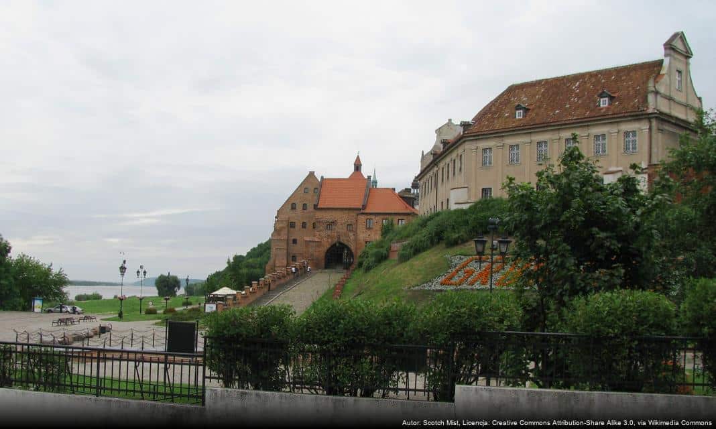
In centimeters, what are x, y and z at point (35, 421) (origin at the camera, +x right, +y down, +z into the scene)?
(-584, 375, 1180)

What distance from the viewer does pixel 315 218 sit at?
261ft

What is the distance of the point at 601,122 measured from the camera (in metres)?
41.3

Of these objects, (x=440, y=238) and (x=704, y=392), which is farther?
(x=440, y=238)

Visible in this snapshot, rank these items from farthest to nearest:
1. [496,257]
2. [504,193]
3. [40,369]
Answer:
[504,193] > [496,257] > [40,369]

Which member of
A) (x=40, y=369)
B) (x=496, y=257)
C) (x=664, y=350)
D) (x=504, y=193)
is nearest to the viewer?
(x=664, y=350)

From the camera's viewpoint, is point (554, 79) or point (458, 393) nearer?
point (458, 393)

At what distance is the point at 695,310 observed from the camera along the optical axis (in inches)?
414

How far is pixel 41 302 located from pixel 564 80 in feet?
154

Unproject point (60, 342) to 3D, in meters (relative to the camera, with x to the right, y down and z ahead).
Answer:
(-12.10, 5.20, 26.50)

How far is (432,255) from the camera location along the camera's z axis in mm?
40781

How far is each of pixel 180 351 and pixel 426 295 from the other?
64.5 ft

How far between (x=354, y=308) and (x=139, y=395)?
528 cm

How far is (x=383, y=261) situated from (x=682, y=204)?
86.6 ft

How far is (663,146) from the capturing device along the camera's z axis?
1574 inches

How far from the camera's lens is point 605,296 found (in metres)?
10.9

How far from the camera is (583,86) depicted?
44688 mm

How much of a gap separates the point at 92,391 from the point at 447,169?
44.4 m

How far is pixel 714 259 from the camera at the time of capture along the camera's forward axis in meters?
22.8

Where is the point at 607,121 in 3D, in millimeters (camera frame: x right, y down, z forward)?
(15738, -5852, 41031)

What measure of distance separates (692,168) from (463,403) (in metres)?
19.1

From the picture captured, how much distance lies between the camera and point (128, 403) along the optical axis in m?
11.6

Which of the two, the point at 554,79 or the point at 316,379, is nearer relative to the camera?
the point at 316,379
